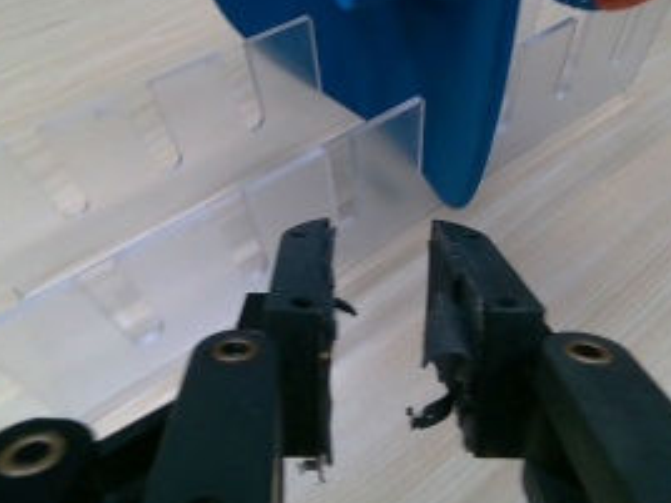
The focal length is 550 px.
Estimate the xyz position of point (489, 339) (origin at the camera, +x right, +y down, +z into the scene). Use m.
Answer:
(0.022, 0.012, 0.076)

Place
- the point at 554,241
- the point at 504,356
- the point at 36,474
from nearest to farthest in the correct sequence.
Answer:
the point at 36,474, the point at 504,356, the point at 554,241

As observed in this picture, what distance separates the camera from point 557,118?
0.816 feet

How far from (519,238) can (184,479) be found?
19.6 cm

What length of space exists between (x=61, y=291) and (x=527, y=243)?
0.561 ft

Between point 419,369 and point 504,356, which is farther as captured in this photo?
point 419,369

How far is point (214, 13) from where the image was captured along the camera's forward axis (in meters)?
0.339

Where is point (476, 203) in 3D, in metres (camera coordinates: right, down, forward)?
(0.061, -0.021, 0.236)

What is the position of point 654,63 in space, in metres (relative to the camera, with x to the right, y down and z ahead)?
(0.174, -0.102, 0.292)

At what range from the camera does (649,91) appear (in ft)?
0.913

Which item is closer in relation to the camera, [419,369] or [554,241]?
[419,369]

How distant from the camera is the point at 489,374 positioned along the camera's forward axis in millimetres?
78

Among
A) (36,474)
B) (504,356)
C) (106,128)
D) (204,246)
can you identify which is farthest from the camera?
(106,128)

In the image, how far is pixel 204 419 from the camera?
0.059 meters

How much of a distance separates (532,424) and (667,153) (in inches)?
8.83

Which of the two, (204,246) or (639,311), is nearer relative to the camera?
(204,246)

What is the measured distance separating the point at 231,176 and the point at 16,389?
11.5 cm

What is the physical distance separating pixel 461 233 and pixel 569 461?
0.049m

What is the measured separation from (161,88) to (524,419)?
162 mm

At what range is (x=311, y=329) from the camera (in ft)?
0.252

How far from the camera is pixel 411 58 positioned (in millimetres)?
185

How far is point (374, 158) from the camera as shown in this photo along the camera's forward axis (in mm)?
180

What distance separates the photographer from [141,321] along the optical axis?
0.531ft
